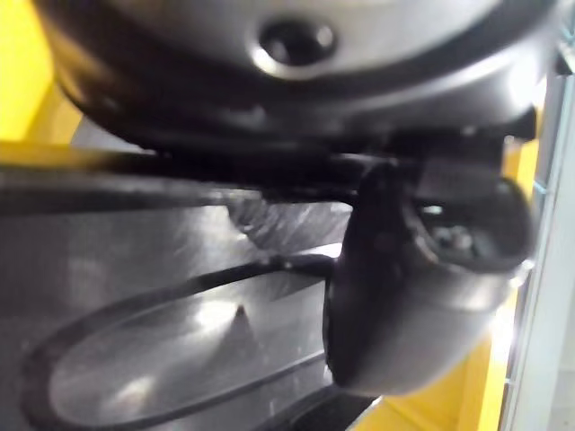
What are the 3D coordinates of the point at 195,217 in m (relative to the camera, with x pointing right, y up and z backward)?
(-0.024, 0.003, -0.062)

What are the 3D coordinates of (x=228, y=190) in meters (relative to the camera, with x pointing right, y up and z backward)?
(-0.016, 0.009, -0.063)

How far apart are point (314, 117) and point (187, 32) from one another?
0.023 meters

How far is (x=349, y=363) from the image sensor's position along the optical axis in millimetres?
76

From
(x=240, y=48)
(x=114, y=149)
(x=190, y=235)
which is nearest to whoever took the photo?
(x=240, y=48)

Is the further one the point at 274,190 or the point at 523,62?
the point at 274,190

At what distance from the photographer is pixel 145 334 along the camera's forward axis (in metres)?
0.067

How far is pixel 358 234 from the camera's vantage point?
6.4 centimetres

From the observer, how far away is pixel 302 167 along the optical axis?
62 mm

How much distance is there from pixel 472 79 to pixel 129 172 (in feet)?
0.205

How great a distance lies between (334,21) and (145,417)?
10.4 cm

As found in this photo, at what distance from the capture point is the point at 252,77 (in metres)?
0.045

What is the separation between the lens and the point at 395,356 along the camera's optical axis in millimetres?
66

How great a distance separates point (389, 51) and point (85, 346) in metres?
0.085

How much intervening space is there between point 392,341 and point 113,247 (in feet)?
0.214

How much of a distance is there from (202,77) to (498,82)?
49 millimetres

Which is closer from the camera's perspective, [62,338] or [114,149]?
[62,338]

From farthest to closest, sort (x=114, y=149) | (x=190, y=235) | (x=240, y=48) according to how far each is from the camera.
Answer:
1. (x=114, y=149)
2. (x=190, y=235)
3. (x=240, y=48)

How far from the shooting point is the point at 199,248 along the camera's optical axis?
0.215ft

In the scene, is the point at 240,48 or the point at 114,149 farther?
the point at 114,149

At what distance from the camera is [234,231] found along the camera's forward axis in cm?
6.9

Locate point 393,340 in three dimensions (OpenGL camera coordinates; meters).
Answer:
(0.022, -0.026, -0.063)

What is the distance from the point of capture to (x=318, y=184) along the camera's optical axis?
0.073 m
